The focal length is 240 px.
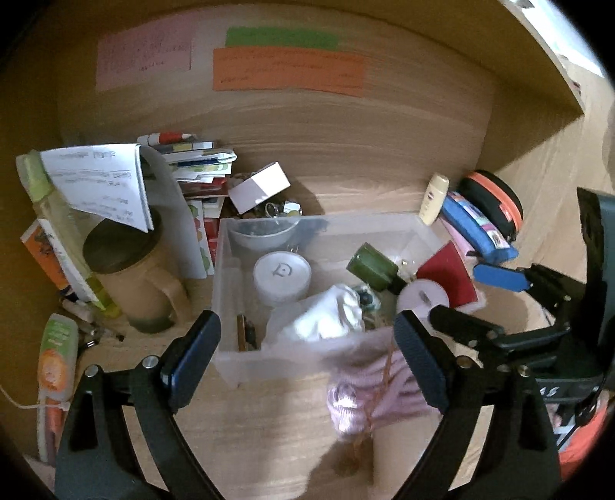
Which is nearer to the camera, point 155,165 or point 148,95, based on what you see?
point 155,165

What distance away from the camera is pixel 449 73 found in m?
0.28

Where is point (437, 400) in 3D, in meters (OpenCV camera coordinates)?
(0.045, 0.052, 0.061)

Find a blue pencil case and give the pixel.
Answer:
[476,227]

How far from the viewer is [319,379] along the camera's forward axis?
0.808 feet

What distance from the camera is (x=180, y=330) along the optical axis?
0.26m

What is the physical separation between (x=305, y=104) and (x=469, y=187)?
35.7cm

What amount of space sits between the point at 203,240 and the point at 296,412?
0.23m

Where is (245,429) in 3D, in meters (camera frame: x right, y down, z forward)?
(-0.067, 0.190, 0.193)

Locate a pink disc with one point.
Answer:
(422, 298)

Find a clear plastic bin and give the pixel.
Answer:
(230, 246)

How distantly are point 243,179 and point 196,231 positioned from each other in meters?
0.11

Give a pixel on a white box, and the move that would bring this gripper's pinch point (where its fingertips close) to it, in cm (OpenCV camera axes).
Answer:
(259, 187), offset (-6.6, -12.1, 17.8)

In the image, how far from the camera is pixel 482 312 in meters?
0.32

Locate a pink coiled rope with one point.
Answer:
(364,389)

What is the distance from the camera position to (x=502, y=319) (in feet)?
1.01

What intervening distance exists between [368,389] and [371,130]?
0.37 m

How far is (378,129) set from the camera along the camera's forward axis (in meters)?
0.35

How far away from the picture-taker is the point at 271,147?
32.4 centimetres

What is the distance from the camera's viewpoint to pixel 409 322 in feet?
0.32

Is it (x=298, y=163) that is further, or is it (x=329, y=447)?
(x=298, y=163)

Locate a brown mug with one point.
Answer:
(130, 269)

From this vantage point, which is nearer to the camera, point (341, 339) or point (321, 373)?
point (341, 339)
